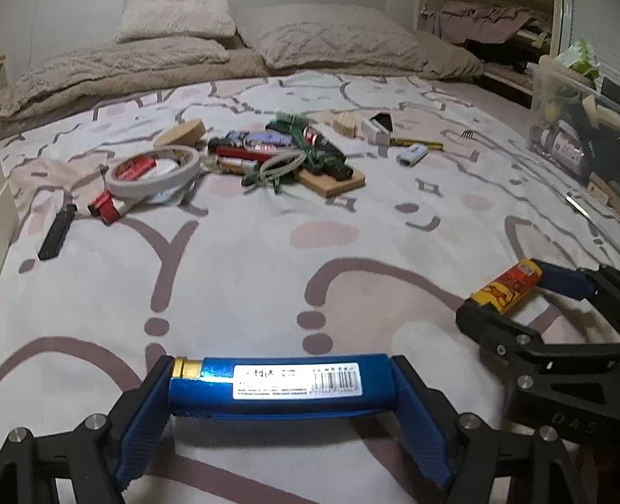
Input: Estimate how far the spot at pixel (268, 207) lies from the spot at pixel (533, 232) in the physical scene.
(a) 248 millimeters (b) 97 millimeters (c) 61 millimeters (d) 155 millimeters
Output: a
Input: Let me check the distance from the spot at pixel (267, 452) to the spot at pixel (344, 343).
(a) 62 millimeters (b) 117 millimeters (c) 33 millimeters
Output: a
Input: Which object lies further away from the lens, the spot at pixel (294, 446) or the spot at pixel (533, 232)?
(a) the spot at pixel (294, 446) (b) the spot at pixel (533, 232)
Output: b
